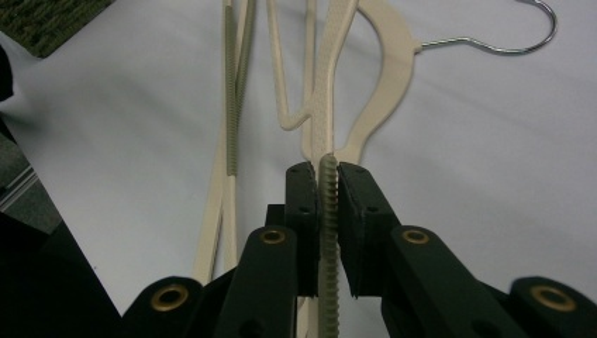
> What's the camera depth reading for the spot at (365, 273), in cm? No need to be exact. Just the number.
8
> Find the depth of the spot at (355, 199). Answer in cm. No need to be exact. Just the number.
8
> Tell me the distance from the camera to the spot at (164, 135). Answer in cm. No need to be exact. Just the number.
22
